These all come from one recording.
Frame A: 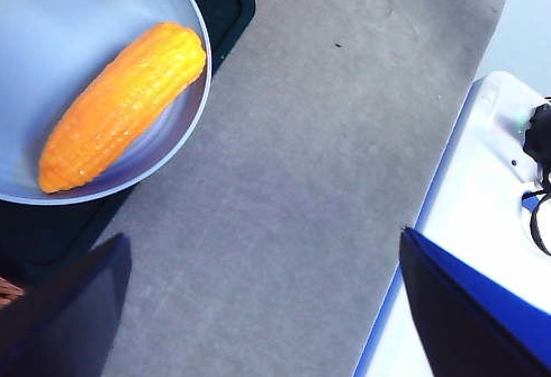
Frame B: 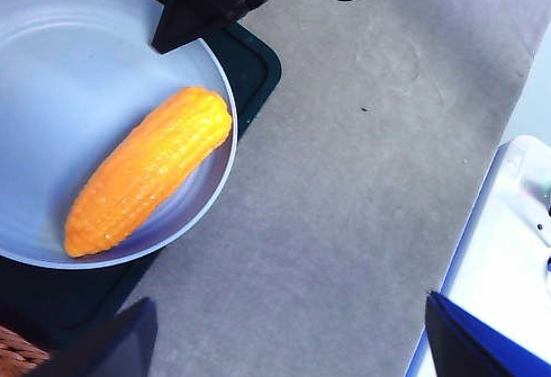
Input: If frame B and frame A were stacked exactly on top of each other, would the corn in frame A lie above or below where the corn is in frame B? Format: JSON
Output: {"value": "above"}
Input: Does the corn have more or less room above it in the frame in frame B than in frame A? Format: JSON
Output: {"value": "more"}
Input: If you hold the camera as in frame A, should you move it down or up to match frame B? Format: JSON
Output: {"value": "up"}
